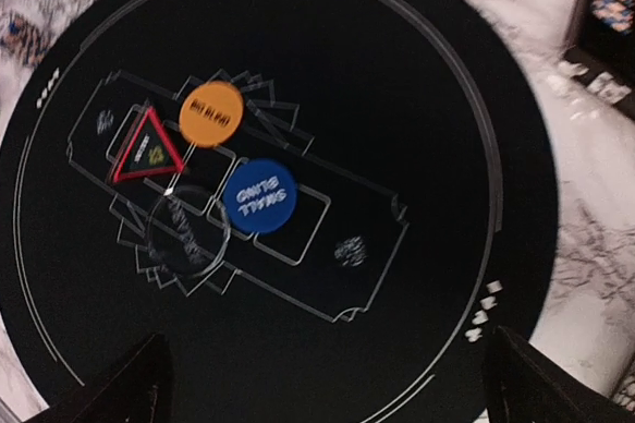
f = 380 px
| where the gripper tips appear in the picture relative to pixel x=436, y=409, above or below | above |
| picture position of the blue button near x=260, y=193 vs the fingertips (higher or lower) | higher |
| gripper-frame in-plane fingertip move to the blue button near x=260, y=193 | 42 millimeters left, 32 millimeters down |
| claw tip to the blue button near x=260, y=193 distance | 156 millimeters |
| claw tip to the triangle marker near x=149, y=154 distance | 218 millimeters |
